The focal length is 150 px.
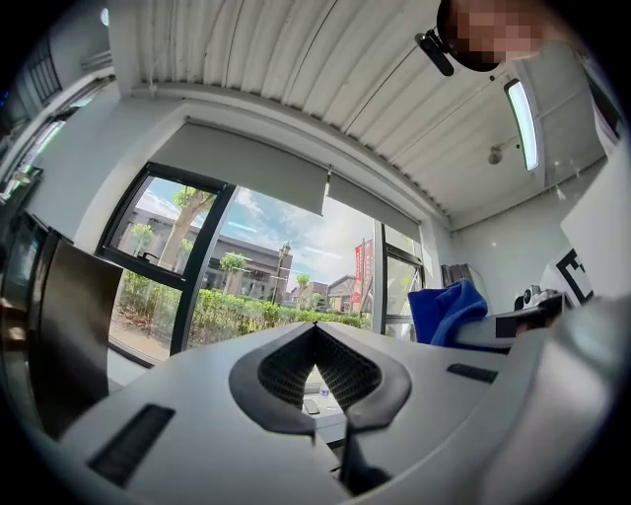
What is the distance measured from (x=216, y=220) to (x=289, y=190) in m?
0.668

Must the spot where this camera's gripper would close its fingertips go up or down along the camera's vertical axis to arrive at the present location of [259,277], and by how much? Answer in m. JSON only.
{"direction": "down", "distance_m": 0.160}

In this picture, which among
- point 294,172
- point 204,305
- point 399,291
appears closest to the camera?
point 204,305

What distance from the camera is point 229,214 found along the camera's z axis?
1.088m

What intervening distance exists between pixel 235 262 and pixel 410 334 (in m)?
2.363

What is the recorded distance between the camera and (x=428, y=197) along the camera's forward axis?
2.049m

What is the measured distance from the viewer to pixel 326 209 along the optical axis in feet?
4.960

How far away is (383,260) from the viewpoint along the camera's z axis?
1606 millimetres

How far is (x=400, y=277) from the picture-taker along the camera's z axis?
1918 millimetres

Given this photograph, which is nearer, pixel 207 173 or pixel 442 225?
pixel 207 173

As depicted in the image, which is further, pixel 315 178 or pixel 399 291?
pixel 399 291

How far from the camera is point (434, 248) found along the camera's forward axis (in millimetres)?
1907

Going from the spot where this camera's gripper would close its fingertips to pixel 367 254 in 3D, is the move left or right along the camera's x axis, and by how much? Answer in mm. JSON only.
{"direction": "right", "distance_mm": 596}

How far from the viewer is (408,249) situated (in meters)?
2.067

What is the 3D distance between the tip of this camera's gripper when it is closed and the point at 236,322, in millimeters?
1109

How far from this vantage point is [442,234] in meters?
2.158

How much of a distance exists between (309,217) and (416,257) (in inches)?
70.71

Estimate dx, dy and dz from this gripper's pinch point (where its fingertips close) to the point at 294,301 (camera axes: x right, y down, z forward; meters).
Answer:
(-0.172, 0.370, 1.068)

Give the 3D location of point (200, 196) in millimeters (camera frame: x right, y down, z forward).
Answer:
(-961, -450, 1041)

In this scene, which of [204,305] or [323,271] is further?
[323,271]

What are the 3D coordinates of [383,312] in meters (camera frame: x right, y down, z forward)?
(0.717, 0.651, 1.406)

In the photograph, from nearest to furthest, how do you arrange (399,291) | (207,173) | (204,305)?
(204,305), (207,173), (399,291)

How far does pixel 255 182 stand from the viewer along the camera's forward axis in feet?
3.845

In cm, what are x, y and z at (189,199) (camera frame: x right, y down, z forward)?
(-104.1, -42.1, 99.7)

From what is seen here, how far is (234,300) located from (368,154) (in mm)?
2025

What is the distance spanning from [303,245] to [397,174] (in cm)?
164.0

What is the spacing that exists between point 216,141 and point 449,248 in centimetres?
370.9
